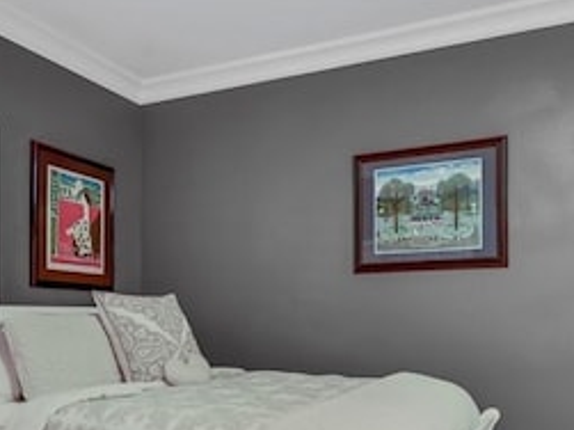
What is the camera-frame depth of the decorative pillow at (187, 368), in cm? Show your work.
Edges: (163, 375), (211, 370)
Real size parallel to the image plane ≈ 22.8 cm
Size in pixels = √((211 - 163)² + (375 - 370)²) = 48 px
Focal length ≈ 630 px
Depth = focal length · real size / size in pixels = 630 · 22.8 / 48 = 299.2 cm
